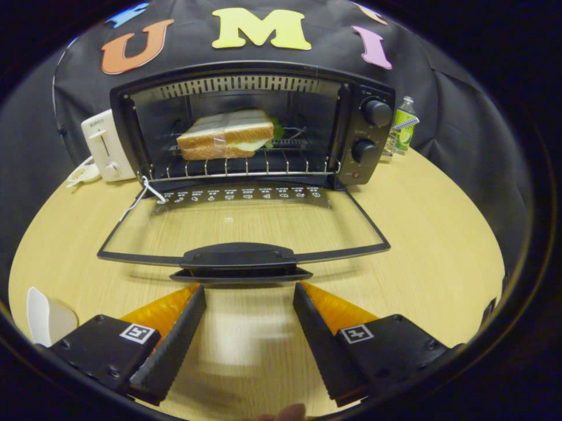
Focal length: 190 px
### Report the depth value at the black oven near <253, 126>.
179 millimetres

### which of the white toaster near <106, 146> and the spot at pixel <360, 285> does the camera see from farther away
the white toaster near <106, 146>

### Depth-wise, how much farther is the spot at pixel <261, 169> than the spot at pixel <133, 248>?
77 millimetres

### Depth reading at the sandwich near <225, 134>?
173 millimetres

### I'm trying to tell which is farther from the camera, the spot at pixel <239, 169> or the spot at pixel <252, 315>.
the spot at pixel <239, 169>

